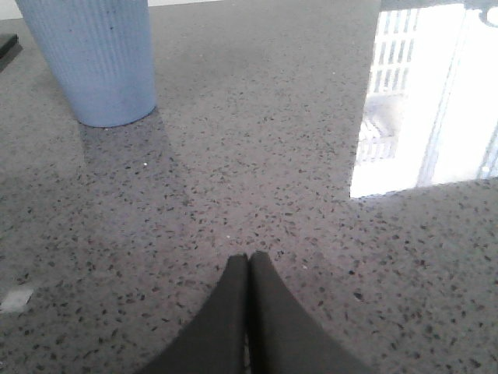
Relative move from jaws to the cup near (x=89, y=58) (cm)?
left 9.4, up 5.8, forward 13.9

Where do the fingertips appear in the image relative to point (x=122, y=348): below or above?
above

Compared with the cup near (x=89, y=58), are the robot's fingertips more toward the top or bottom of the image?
bottom

